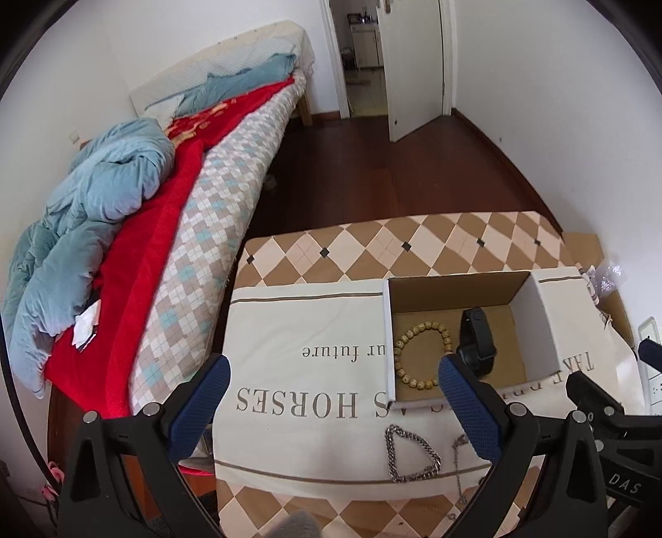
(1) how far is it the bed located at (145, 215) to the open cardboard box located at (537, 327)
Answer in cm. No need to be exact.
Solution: It comes to 74 cm.
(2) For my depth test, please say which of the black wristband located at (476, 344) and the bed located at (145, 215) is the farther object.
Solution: The bed is further away.
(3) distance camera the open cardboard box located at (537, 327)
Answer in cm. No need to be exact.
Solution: Close to 21 cm.
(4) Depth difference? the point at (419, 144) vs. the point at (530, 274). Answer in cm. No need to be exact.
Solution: Around 115 cm, I think.
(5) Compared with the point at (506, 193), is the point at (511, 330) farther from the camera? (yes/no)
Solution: no
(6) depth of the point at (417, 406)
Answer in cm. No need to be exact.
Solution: 22 cm or so.
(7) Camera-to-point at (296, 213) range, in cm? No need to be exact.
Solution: The point at (296, 213) sits about 114 cm away.
